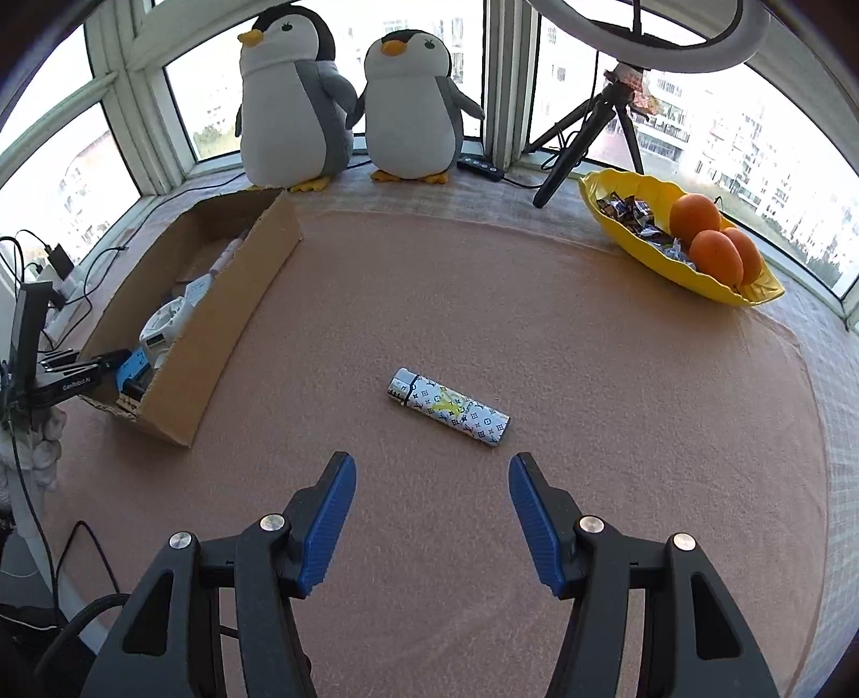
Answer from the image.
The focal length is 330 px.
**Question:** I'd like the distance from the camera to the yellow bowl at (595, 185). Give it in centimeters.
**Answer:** approx. 31.4 centimeters

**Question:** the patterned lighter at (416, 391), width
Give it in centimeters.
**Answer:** approx. 2.2 centimeters

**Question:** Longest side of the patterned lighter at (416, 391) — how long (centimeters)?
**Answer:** approx. 8.2 centimeters

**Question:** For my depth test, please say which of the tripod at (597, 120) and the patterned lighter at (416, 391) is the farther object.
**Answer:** the tripod

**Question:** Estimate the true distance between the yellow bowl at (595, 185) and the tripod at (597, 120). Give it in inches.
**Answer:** approx. 3.3 inches

